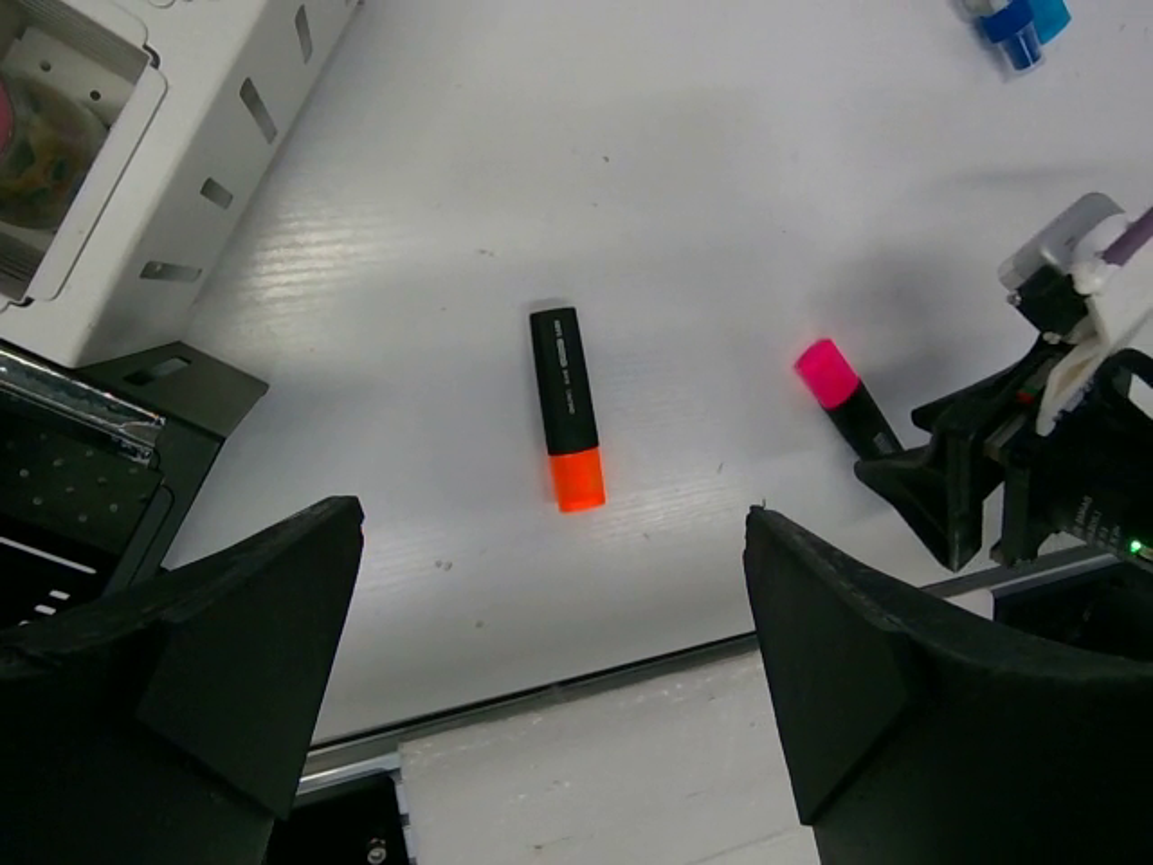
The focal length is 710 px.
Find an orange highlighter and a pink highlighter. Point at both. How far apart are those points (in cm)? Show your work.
Orange highlighter: pixel (559, 352), depth ≈ 35.2 cm
Pink highlighter: pixel (838, 388), depth ≈ 40.3 cm
Gap across the image ≈ 15.9 cm
Depth gap = 40.3 - 35.2 = 5.1 cm
Distance = √(gap across the image² + depth gap²) = √(15.9² + 5.1²) = 16.7 cm
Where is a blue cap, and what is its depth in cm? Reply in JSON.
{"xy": [1011, 27], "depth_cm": 38.6}
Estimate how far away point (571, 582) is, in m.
0.393
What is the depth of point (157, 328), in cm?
25.7
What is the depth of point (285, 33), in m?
0.219
